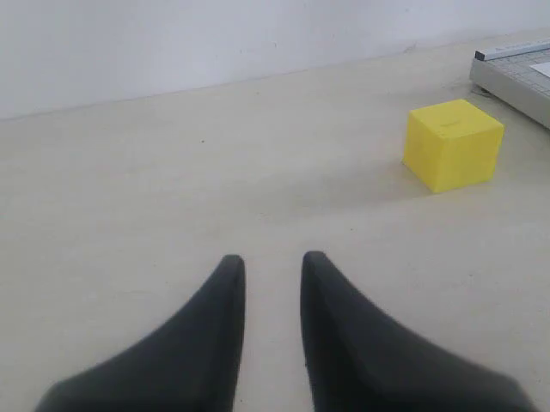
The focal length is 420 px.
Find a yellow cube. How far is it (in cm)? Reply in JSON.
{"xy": [453, 137], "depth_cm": 37.2}
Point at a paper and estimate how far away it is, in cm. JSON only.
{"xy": [543, 68], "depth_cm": 51.9}
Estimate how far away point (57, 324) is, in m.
0.32
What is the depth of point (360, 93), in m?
0.59
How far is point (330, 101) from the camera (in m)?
0.57
